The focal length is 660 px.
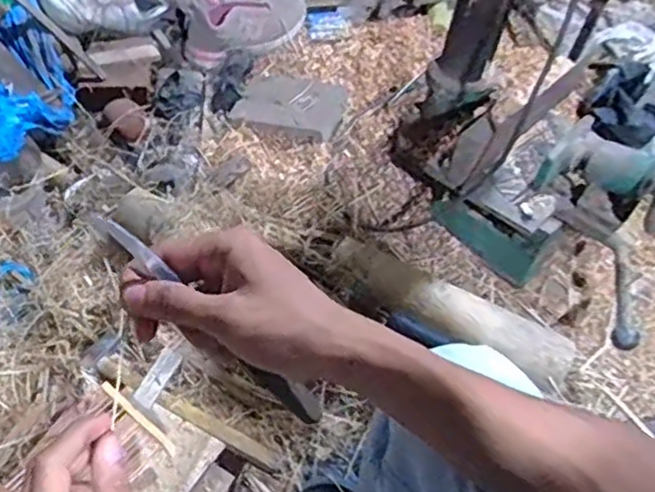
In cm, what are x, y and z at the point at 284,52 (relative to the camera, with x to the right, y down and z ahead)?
(-8.2, -34.8, 120.6)

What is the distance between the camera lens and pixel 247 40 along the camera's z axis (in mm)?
1183

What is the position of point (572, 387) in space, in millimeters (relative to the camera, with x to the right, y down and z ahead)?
(323, 193, 946)

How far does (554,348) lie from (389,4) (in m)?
0.771

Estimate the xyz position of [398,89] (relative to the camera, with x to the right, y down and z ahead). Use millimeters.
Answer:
(112, -258, 1140)

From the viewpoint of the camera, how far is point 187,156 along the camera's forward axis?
1083 mm

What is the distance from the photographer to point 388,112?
1097mm

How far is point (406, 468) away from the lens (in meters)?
0.434

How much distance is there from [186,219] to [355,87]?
48.3 cm

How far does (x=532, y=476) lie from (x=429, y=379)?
77 millimetres

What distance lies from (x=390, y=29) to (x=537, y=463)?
1.017m

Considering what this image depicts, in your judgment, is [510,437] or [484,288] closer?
[510,437]

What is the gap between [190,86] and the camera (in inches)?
45.24

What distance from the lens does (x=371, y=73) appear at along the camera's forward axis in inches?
46.46

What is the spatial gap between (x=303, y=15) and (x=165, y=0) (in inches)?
10.04

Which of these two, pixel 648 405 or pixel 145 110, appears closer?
pixel 648 405

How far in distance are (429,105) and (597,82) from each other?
40.9 cm

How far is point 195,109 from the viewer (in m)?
1.128

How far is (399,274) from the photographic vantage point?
868mm

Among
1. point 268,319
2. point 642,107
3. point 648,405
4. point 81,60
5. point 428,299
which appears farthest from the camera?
point 642,107

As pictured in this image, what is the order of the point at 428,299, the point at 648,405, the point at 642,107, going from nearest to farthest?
1. the point at 428,299
2. the point at 648,405
3. the point at 642,107

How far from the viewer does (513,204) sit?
2.939 feet

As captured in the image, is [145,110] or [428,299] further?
[145,110]
